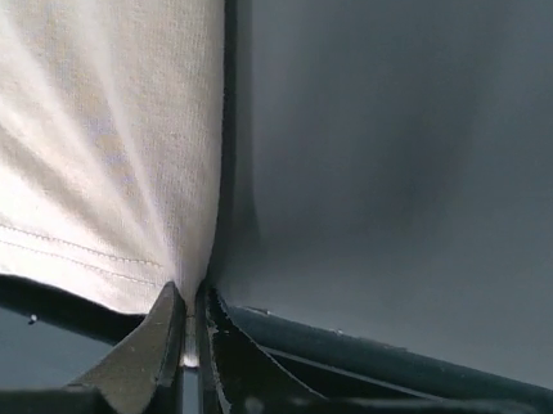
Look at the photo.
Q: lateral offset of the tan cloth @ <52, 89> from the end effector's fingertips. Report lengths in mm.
35 millimeters to the left

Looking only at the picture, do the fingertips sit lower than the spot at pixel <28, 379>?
No

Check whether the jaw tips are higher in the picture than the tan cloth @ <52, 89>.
No

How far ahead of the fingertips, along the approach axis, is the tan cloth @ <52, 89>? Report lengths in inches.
Approx. 1.0 inches

